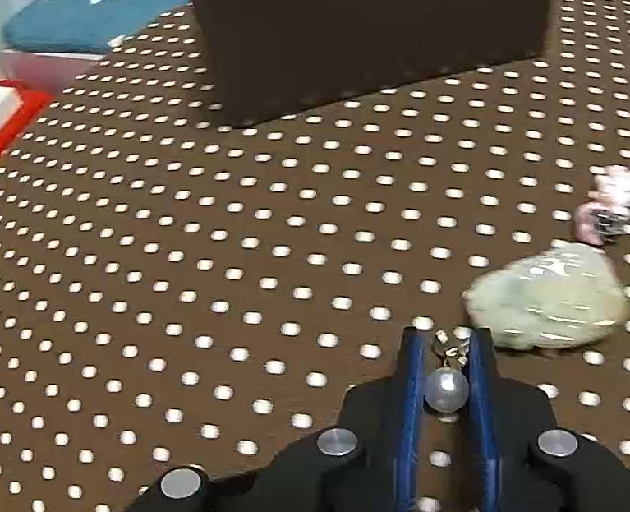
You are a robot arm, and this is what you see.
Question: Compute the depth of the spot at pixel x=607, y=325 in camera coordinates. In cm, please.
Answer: 11.4cm

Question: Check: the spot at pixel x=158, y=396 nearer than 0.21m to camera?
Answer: yep

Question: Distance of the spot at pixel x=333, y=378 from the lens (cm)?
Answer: 13.0cm

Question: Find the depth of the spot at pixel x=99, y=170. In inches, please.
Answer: 7.8in

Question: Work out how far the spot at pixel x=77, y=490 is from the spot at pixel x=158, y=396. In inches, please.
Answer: 1.6in

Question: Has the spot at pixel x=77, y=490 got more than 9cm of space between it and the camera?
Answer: yep

